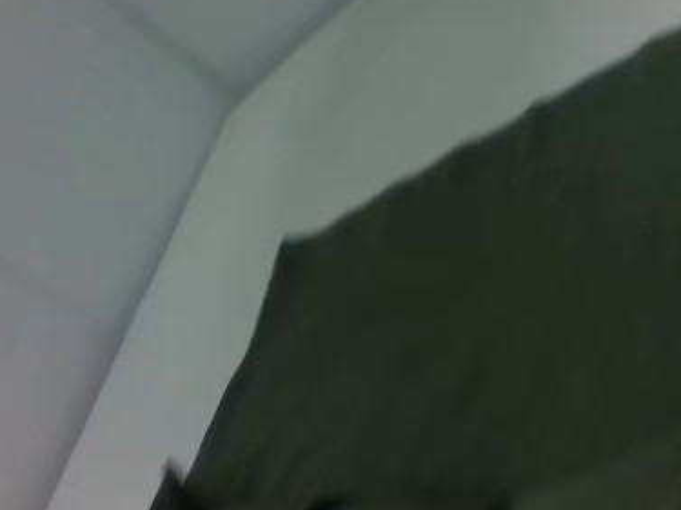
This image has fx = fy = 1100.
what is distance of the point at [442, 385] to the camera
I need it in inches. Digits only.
21.4
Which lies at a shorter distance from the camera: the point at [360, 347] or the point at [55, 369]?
point at [360, 347]
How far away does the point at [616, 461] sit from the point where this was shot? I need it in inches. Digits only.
16.1
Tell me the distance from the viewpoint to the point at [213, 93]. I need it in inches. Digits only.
53.3
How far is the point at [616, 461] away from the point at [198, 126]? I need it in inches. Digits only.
38.4
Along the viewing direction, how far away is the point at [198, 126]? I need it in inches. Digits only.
51.9
